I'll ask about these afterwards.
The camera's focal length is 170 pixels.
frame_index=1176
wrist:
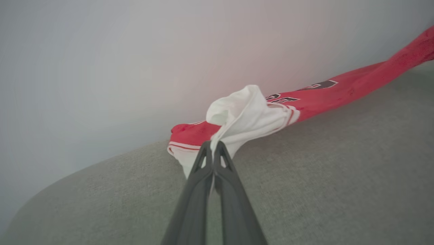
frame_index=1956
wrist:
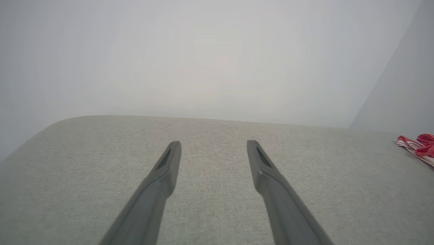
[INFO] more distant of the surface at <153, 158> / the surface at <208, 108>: The surface at <208, 108>
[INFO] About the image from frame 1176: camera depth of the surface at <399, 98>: 24.3 centimetres
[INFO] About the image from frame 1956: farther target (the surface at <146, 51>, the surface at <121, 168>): The surface at <146, 51>
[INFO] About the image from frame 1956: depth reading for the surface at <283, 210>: 6.7 centimetres
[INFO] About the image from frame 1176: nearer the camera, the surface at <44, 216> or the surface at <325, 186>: The surface at <325, 186>
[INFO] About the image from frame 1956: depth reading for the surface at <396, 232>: 19.6 centimetres
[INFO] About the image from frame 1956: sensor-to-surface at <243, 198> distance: 22.4 centimetres
